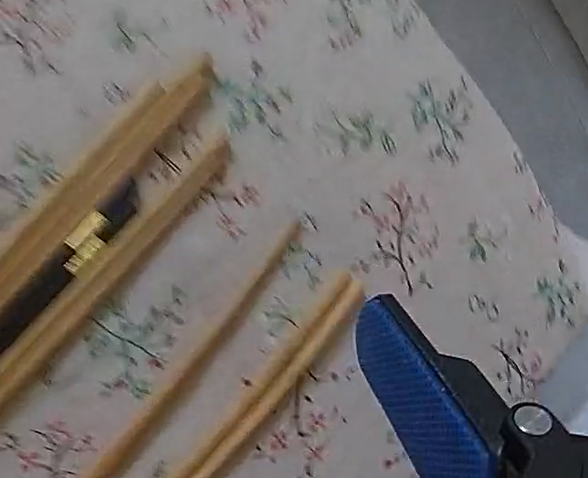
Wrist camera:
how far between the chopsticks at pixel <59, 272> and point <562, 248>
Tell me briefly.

The straight-line distance between the chopsticks at pixel <59, 272> and point <562, 248> is 311 mm.

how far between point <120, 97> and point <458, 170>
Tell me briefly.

The straight-line distance between point <120, 97> and point <458, 170> is 203 mm.

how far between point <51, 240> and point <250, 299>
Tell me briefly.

The straight-line distance between point <51, 240> and point <250, 299> is 102 mm.

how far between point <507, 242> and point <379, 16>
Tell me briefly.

The straight-line distance between point <507, 242> and point <379, 16> is 161 mm.

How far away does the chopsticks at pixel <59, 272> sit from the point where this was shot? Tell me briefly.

The camera is separated from the chopsticks at pixel <59, 272> by 251 mm.

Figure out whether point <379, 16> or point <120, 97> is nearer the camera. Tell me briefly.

Of point <120, 97> and point <379, 16>, the lower depth value goes to point <120, 97>.

